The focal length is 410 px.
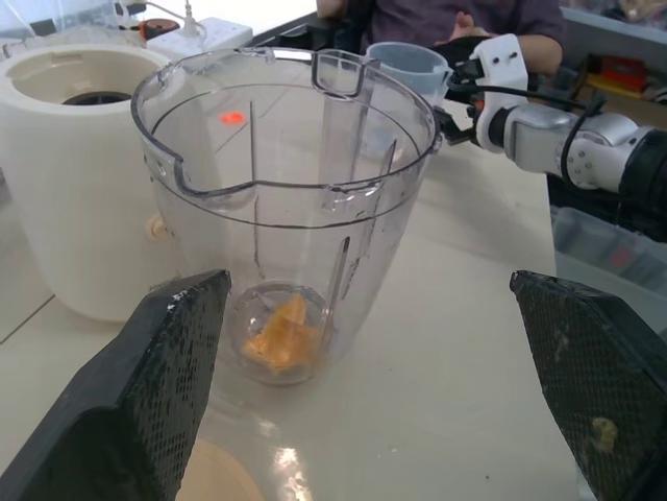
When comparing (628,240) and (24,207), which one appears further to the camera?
(628,240)

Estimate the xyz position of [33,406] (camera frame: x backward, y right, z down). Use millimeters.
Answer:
(-248, -179, 94)

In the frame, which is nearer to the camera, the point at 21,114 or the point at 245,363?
the point at 21,114

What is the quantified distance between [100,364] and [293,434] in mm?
217

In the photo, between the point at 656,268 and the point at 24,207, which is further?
the point at 656,268

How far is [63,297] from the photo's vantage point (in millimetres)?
278

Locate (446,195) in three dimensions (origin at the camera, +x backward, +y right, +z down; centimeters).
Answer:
(-46.6, 13.1, -6.4)

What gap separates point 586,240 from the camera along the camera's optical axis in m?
1.152

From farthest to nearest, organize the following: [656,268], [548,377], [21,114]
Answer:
[656,268], [21,114], [548,377]

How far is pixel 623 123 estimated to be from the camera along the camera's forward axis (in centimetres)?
34.3

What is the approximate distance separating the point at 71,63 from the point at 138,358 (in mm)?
273

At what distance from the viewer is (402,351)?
0.306 m

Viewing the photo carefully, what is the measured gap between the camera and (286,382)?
0.887 feet

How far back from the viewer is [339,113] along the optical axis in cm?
23.4

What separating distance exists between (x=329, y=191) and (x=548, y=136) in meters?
0.331

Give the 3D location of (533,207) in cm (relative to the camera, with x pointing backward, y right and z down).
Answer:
(-47.7, 23.7, -5.2)

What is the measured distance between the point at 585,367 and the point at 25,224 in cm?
29.3

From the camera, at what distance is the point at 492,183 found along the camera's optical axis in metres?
0.501

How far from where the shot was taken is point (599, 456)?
0.225ft

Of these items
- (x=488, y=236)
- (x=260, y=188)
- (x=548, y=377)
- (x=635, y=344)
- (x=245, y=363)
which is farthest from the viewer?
(x=488, y=236)

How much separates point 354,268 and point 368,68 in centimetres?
11.2

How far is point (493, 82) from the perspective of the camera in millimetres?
424
